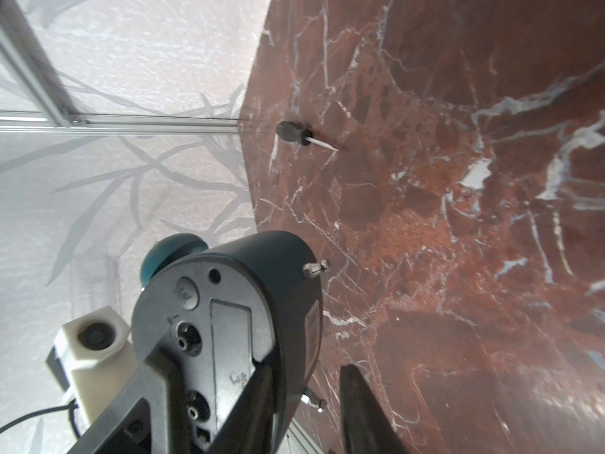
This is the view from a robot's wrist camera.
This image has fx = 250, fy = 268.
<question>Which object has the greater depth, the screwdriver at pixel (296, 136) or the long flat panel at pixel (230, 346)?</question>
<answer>the screwdriver</answer>
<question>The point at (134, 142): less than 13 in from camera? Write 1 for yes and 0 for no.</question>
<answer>0</answer>
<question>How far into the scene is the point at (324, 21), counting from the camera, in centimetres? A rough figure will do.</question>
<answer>around 29 cm</answer>
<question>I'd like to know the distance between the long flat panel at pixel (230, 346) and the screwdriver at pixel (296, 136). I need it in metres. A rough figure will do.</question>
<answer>around 0.30 m</answer>
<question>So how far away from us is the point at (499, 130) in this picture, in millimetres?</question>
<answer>around 151 mm</answer>
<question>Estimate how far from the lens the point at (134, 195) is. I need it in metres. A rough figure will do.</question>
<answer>around 0.64 m</answer>
